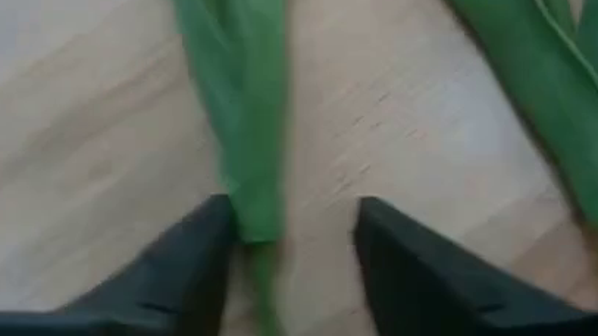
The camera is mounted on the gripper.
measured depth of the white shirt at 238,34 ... white shirt not visible
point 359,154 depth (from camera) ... 10.1 centimetres
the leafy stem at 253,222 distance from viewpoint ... 9.8 centimetres
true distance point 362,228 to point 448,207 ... 1.8 centimetres
